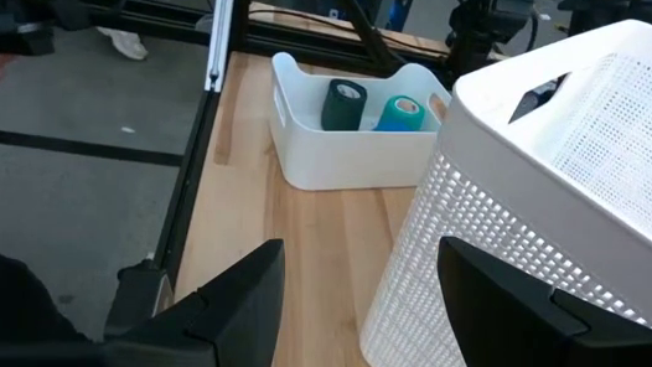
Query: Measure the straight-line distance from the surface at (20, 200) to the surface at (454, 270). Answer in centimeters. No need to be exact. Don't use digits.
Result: one hundred forty-seven centimetres
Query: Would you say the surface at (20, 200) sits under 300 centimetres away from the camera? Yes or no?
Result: yes
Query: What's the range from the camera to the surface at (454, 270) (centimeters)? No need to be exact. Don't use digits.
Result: ten centimetres
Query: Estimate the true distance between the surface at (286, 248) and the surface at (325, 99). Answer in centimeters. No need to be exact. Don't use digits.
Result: twenty centimetres
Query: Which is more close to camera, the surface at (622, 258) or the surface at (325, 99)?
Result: the surface at (622, 258)
